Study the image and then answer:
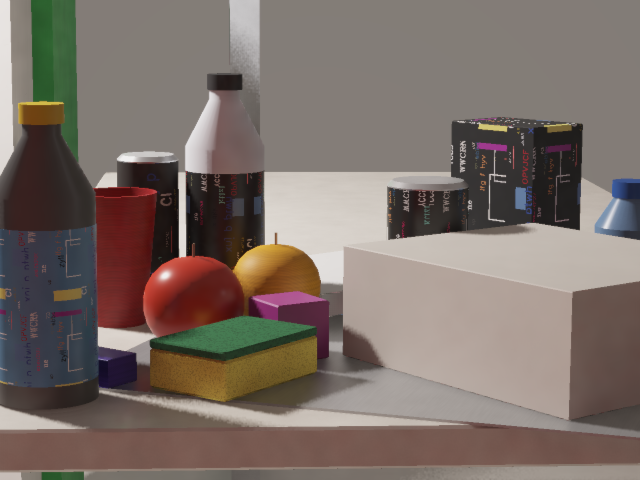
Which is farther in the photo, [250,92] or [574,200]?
[250,92]

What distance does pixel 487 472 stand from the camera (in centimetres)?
328.2

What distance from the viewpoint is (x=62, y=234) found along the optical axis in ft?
3.489

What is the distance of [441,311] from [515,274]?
0.220 feet

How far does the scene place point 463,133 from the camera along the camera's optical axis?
4.693ft

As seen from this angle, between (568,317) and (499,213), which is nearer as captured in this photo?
(568,317)

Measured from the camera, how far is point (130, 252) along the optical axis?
1.329m

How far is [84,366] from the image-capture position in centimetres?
108.7

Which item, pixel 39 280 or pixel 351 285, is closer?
pixel 39 280

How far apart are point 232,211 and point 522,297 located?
36.5cm

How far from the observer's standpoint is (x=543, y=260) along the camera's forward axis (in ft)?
3.807

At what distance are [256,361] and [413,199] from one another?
240 mm

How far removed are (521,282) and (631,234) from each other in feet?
0.858

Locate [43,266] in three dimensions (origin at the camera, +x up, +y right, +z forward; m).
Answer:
(-0.017, -0.180, 1.062)

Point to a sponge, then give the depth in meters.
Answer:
[233, 357], 1.098 meters

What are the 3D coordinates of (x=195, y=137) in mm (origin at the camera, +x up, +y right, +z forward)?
(87, -105, 1378)

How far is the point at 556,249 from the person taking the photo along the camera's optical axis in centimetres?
120.9

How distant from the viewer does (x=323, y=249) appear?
174.4 centimetres
